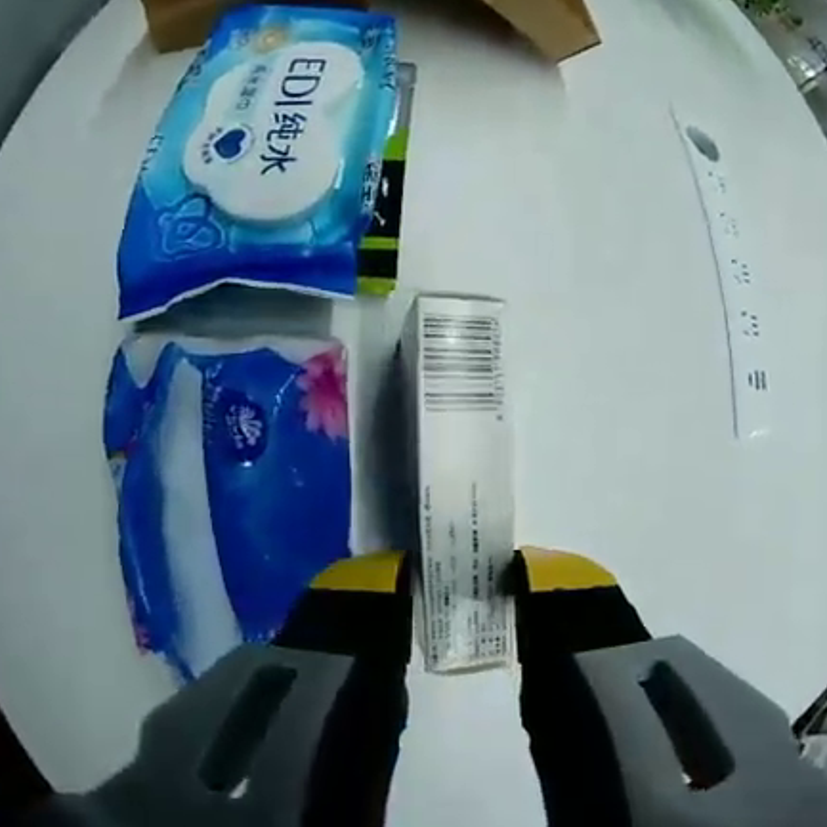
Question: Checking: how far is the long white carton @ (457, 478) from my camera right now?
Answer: Close to 10.8 cm.

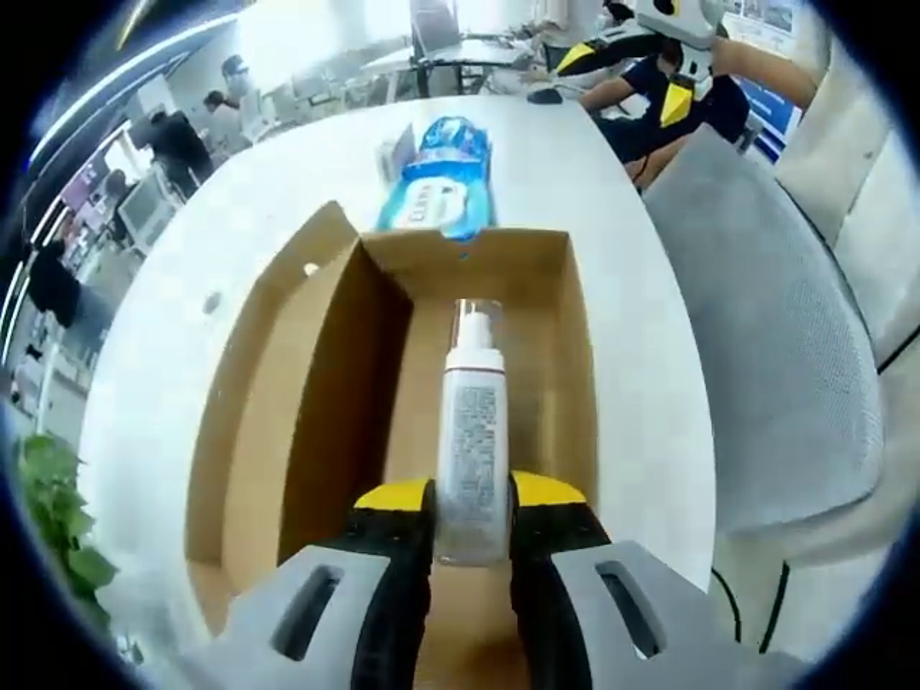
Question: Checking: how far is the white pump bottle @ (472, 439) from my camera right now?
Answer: Close to 11.4 cm.

